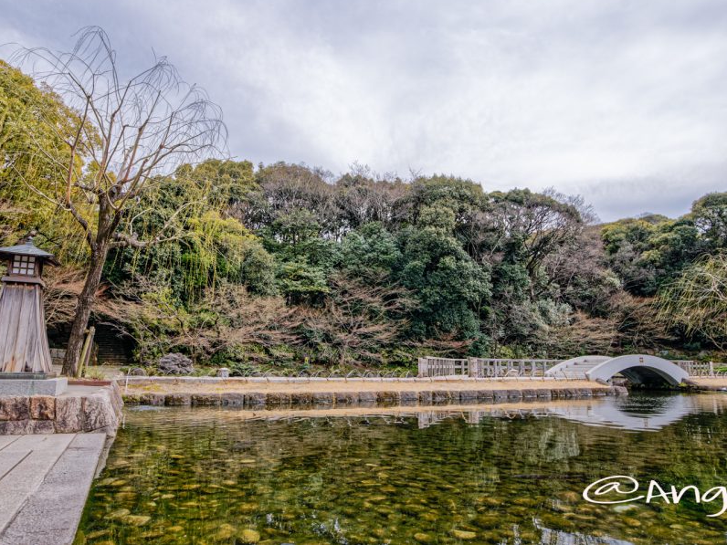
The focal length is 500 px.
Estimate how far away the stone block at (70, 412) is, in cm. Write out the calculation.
Edges: (68, 396), (68, 433)
Actual size: about 36.5 cm
Size in pixels = 433 - 396 = 37 px
Distance = focal length * actual size / size in pixels = 500 * 36.5 / 37 = 493.2 cm
